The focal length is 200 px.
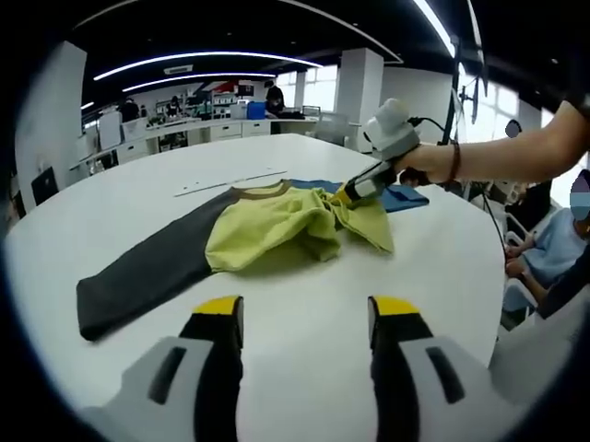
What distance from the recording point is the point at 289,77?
5.648 metres

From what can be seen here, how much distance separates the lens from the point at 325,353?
0.137m

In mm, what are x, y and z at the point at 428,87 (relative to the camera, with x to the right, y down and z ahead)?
(2977, -3076, 3159)

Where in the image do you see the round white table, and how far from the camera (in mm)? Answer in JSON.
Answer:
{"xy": [312, 368], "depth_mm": 124}

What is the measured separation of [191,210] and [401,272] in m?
0.357

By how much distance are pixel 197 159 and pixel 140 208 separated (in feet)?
1.120

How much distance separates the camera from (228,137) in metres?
2.034

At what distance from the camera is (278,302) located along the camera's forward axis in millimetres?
181

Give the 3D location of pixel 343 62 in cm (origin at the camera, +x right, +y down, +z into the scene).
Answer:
(94.4, -367.6, 348.0)

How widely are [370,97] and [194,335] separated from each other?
4.747m

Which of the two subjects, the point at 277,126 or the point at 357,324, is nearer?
the point at 357,324

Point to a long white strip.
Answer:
(230,182)

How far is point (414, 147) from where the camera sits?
22.7cm

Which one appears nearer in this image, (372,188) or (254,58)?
(372,188)

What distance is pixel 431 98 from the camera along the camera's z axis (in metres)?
3.199

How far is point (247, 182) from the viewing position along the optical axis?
17.14 inches

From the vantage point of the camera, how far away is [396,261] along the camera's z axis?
239 mm

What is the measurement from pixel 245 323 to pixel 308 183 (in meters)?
0.336

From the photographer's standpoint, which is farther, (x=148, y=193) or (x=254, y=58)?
(x=254, y=58)
